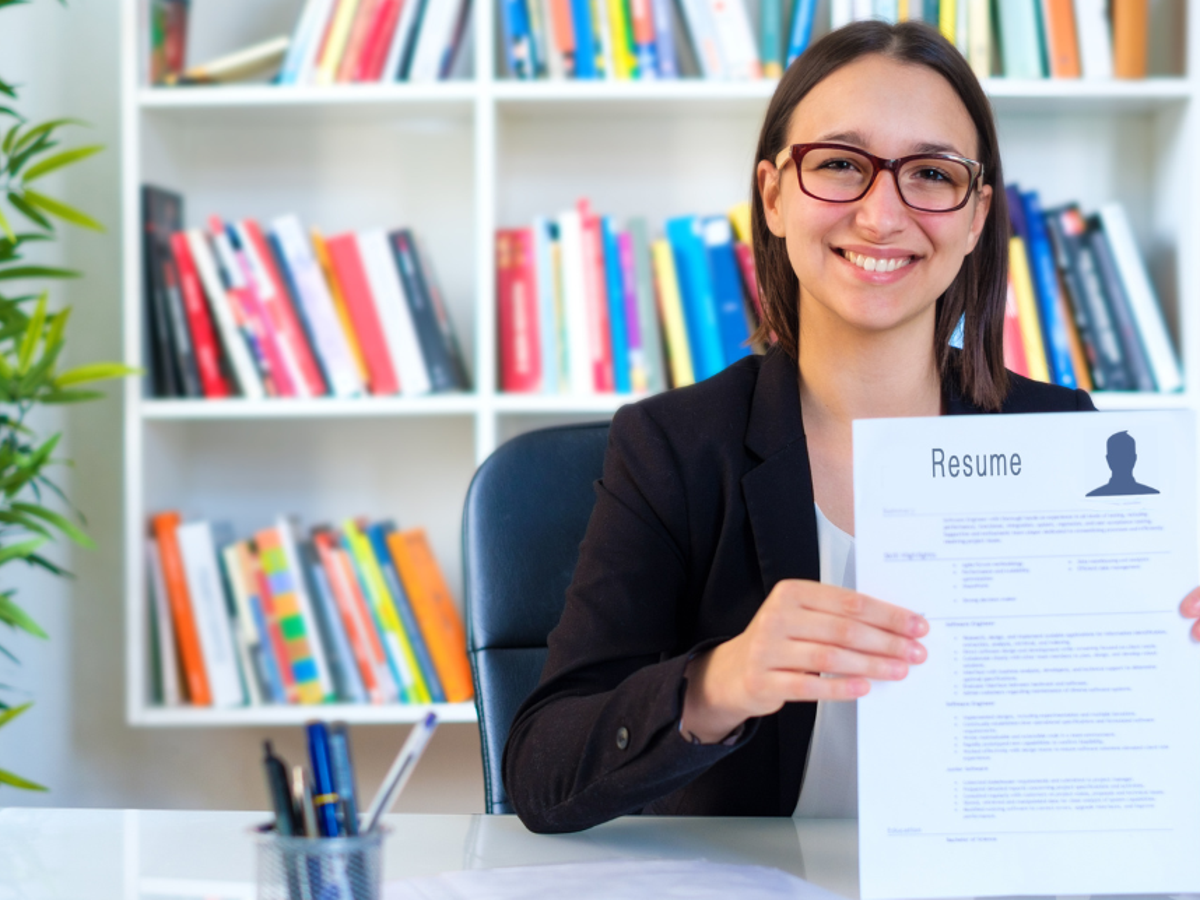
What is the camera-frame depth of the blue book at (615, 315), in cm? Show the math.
Edges: (608, 215), (623, 393)
True size across the view ≈ 28.6 cm
Size in the image = √((623 − 608)² + (393 − 215)²) = 179 px
Focal length ≈ 1290 px
Distance = focal length × true size ÷ size in the image = 1290 × 28.6 ÷ 179 = 206.1 cm
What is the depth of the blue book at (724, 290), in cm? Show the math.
Edges: (715, 216), (740, 359)
True size across the view ≈ 22.9 cm
Size in the image = √((740 − 715)² + (359 − 216)²) = 145 px
Distance = focal length × true size ÷ size in the image = 1290 × 22.9 ÷ 145 = 203.7 cm
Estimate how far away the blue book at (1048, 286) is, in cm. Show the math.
Edges: (1017, 187), (1065, 386)
True size across the view ≈ 32.6 cm
Size in the image = √((1065 − 1017)² + (386 − 187)²) = 205 px
Distance = focal length × true size ÷ size in the image = 1290 × 32.6 ÷ 205 = 205.1 cm
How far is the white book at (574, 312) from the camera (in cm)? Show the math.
Edges: (569, 209), (582, 393)
True size across the view ≈ 29.5 cm
Size in the image = √((582 − 569)² + (393 − 209)²) = 184 px
Distance = focal length × true size ÷ size in the image = 1290 × 29.5 ÷ 184 = 206.8 cm
